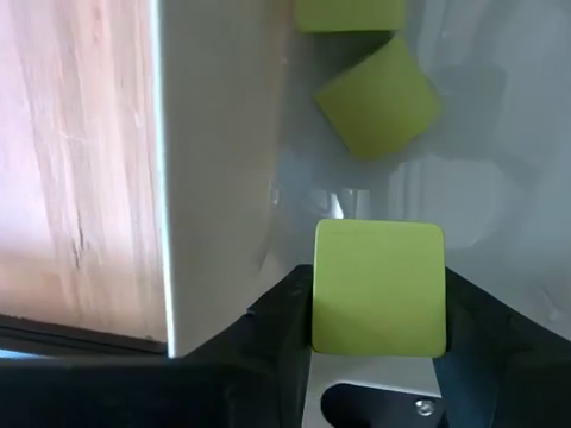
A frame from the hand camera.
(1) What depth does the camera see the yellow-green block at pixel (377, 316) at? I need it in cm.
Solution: 8.4cm
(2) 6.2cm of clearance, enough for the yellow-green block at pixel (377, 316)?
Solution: Yes
